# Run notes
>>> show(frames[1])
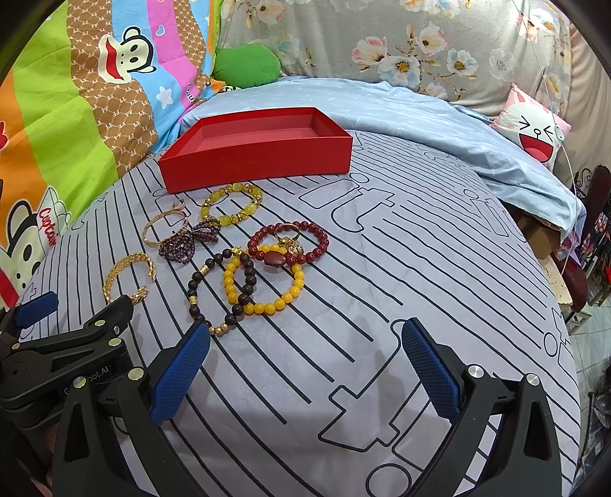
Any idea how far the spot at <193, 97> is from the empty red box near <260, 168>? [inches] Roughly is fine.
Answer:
about 20in
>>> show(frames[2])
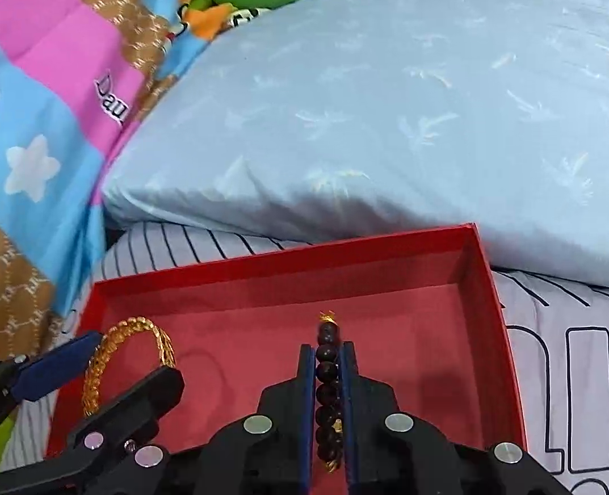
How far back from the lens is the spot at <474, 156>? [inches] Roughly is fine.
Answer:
about 8in
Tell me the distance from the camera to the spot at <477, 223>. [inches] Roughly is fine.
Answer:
about 7in
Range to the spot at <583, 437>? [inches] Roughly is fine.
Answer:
about 4in
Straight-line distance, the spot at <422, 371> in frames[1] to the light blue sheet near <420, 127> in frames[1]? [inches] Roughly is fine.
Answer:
about 21in
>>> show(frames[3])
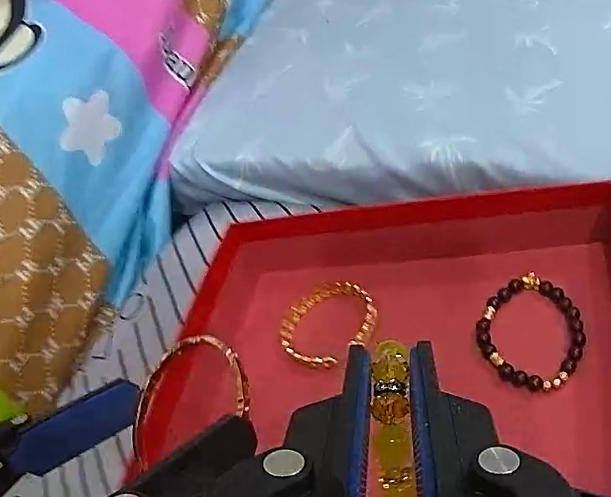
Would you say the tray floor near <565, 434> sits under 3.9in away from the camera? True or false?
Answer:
false
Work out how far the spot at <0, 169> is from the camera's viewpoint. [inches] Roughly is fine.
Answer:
about 14in
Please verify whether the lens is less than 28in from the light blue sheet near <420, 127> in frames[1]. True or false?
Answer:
true
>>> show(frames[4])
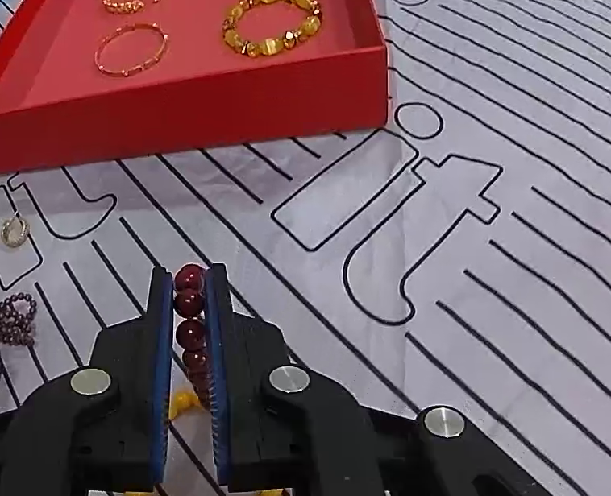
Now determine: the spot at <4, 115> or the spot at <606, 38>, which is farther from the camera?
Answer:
the spot at <606, 38>
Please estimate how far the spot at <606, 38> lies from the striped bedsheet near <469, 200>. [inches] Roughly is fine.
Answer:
about 7in
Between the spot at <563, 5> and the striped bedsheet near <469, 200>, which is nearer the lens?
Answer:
the striped bedsheet near <469, 200>
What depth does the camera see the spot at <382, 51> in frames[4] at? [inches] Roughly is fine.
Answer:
about 8in
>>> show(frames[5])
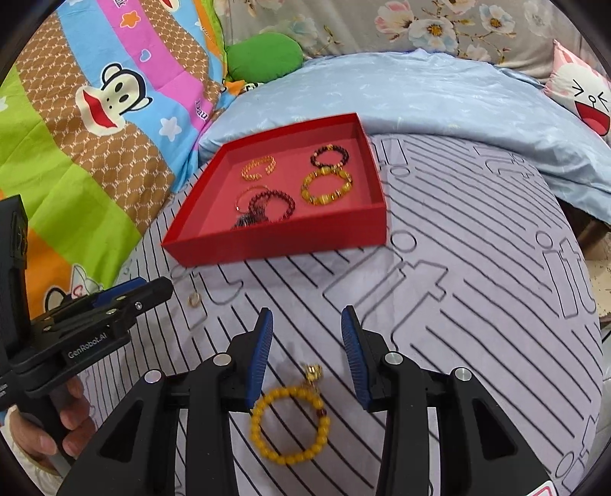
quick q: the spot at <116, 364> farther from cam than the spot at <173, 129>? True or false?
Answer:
false
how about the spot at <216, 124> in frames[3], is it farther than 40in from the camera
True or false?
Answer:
false
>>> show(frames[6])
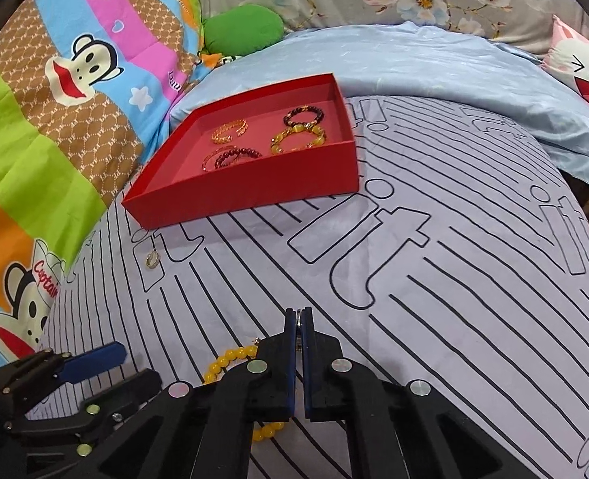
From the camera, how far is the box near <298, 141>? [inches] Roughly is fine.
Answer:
about 11in
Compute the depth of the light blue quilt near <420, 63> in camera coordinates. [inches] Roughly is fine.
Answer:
about 14in
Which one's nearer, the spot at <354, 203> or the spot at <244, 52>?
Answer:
the spot at <354, 203>
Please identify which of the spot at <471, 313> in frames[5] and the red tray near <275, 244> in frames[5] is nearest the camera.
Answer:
the spot at <471, 313> in frames[5]
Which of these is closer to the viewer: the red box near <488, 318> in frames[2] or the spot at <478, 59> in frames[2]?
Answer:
the red box near <488, 318> in frames[2]
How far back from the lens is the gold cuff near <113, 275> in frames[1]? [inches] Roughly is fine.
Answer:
about 7in
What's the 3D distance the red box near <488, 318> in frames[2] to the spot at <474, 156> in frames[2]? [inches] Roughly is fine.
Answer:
about 4in
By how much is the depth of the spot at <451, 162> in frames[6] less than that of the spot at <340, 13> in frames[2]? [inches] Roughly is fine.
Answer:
10in
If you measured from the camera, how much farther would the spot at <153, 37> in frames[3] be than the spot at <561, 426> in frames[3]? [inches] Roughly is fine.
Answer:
about 10in
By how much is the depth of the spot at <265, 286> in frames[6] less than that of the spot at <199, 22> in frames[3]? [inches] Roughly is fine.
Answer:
14in
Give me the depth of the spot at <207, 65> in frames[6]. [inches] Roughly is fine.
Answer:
about 26in
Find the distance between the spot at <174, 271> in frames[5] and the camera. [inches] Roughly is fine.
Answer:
about 11in
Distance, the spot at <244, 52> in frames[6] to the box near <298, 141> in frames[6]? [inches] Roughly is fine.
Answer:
about 32in
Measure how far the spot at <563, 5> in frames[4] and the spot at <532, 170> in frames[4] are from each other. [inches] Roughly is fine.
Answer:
about 6in
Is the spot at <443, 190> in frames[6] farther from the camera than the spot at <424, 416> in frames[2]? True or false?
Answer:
true
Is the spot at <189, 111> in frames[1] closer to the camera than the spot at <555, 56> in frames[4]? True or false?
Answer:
false
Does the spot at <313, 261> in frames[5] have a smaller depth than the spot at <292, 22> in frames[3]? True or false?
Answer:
true
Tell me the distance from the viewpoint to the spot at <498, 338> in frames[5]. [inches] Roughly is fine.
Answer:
about 5in
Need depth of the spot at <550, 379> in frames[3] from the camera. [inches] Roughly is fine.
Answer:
about 9in
